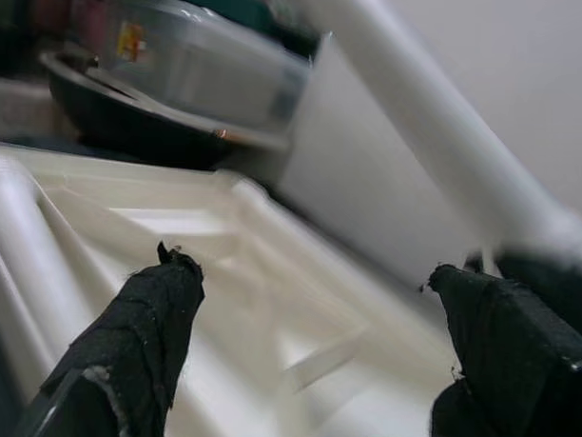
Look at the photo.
the spot at pixel (491, 315) range from camera	8 cm.
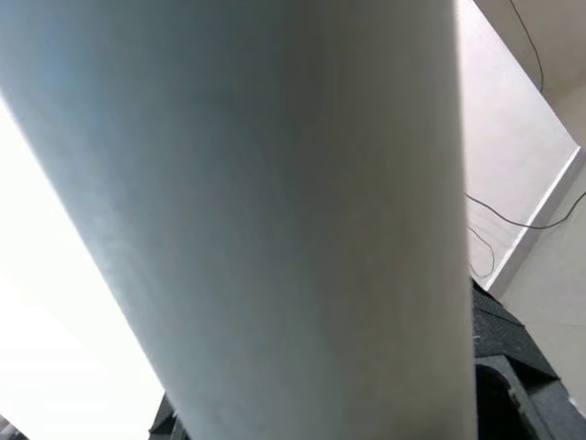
the spot at pixel (272, 436) range from camera	6 cm.
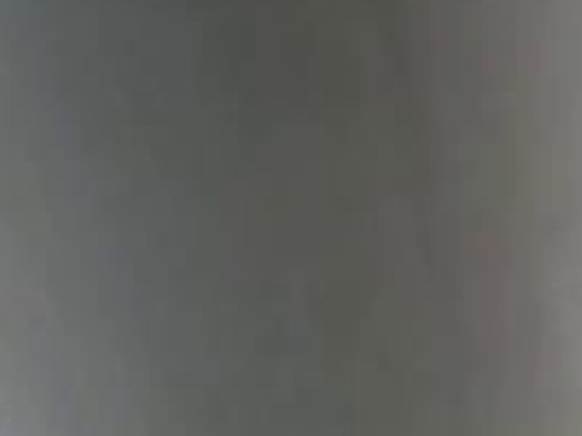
the spot at pixel (395, 49) range from camera	4 cm.
